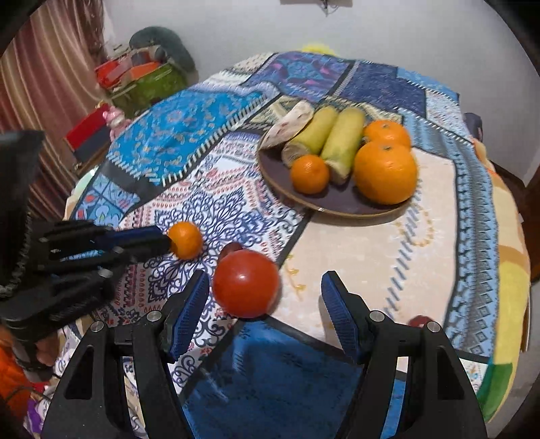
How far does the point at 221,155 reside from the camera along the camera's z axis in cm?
26.3

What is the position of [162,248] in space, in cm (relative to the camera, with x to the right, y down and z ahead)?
(-7.9, 2.0, 14.9)

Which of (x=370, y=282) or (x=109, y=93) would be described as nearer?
(x=370, y=282)

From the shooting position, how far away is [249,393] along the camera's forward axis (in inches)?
4.24

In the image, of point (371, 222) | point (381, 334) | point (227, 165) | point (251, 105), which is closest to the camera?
point (381, 334)

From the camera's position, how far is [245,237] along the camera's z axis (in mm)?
187

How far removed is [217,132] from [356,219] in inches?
9.16

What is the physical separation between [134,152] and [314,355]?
372mm

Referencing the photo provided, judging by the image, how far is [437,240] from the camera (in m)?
0.16

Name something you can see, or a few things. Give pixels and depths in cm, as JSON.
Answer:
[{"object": "round red tomato", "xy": [246, 283], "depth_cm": 12.7}, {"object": "dark round fruit plate", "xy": [341, 202], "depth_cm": 18.9}, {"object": "small loose orange mandarin", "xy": [185, 239], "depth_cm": 15.9}]

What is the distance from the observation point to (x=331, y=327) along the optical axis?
133mm

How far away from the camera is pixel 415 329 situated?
0.206 feet

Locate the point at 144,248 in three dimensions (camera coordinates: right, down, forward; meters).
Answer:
(-0.086, 0.018, 0.134)

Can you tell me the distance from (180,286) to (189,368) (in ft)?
0.23

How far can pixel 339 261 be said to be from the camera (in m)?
0.16

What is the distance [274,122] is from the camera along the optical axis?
0.946ft

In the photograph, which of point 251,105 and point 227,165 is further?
point 251,105

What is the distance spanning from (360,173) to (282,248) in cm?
9.9
